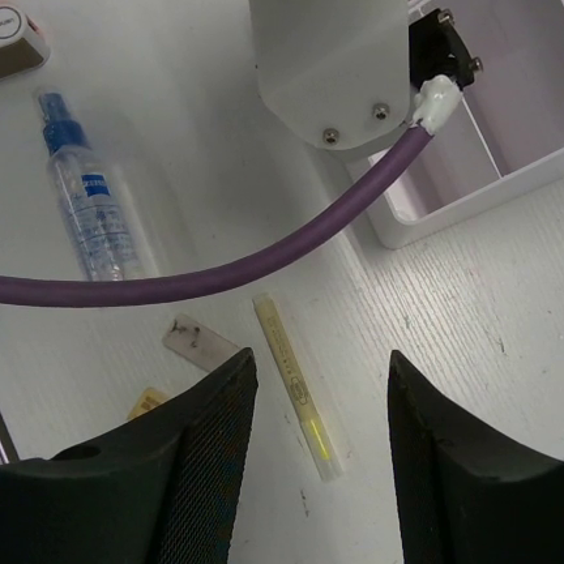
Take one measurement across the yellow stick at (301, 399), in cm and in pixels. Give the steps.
True span ≈ 11.9 cm
Edges: (260, 296), (333, 478)
Span in pixels = √((333 - 260)² + (478 - 296)²) = 196 px
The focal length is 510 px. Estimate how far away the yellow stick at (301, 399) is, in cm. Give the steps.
Depth = focal length · true span / span in pixels = 510 · 11.9 / 196 = 31.0 cm
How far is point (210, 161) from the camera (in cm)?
32.4
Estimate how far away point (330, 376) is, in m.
0.315
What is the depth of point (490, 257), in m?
0.325
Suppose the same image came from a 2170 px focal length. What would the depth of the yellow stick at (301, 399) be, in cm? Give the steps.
Depth = focal length · true span / span in pixels = 2170 · 11.9 / 196 = 131.8 cm
